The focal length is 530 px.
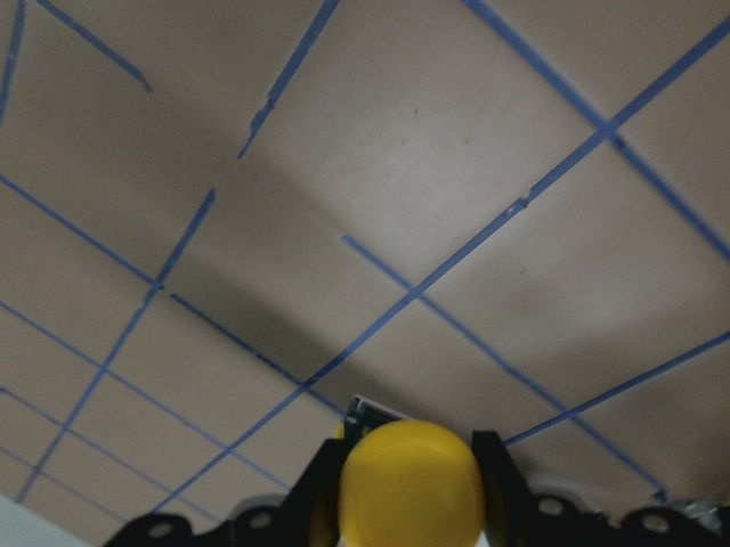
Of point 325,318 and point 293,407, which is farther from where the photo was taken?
point 293,407

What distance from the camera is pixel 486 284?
1.829ft

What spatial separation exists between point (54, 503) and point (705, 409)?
128.3cm

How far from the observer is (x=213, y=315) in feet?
2.257

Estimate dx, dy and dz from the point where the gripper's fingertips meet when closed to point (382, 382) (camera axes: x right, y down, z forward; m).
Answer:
(0.008, 0.083, 0.526)

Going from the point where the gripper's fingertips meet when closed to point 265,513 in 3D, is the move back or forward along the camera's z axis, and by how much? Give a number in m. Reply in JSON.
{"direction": "back", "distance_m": 0.047}

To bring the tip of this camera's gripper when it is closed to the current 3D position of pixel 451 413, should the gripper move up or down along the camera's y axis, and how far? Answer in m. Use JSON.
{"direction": "down", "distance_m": 0.124}

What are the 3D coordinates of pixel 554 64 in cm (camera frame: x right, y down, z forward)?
(14.7, -16.5, 41.7)

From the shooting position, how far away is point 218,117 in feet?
1.691

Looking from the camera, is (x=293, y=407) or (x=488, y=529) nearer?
(x=488, y=529)

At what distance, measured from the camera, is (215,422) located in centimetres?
83.8

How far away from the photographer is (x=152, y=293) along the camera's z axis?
692mm

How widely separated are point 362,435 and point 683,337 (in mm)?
458

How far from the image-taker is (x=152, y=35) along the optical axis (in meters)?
0.481

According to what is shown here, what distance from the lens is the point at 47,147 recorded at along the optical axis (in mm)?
587

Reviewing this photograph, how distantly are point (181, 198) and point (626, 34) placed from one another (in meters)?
0.452

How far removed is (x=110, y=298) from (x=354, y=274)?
35.8cm

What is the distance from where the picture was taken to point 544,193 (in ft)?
1.581

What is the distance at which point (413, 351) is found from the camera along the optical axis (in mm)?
641

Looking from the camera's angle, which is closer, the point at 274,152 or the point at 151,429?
the point at 274,152

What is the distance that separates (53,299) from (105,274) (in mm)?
124

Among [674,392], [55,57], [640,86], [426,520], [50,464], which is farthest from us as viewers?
[50,464]

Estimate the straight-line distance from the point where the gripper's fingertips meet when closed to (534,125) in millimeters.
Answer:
365

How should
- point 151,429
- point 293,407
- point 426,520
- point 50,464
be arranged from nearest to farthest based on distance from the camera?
1. point 426,520
2. point 293,407
3. point 151,429
4. point 50,464

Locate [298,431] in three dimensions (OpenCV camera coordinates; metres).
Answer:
(-0.104, 0.237, 0.796)

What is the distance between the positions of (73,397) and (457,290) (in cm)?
70.4

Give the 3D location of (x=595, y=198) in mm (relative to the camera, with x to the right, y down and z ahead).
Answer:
(204, -67, 474)
